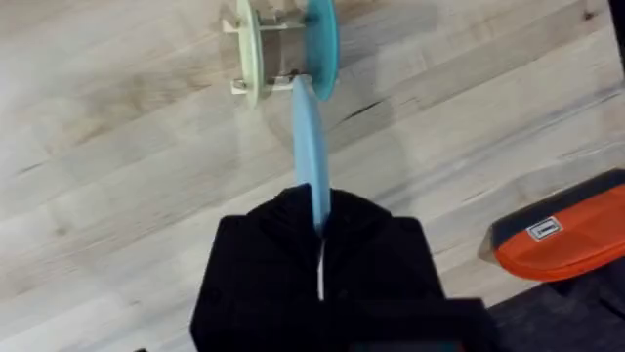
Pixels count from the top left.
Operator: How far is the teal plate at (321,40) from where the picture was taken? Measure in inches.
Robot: 13.8 in
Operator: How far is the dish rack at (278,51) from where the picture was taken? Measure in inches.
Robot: 16.6 in
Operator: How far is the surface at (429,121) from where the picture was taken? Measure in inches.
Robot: 18.1 in
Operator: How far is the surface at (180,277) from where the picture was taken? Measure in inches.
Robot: 18.6 in
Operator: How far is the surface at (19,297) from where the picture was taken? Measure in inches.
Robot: 18.0 in
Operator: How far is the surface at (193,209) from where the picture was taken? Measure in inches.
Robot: 17.9 in
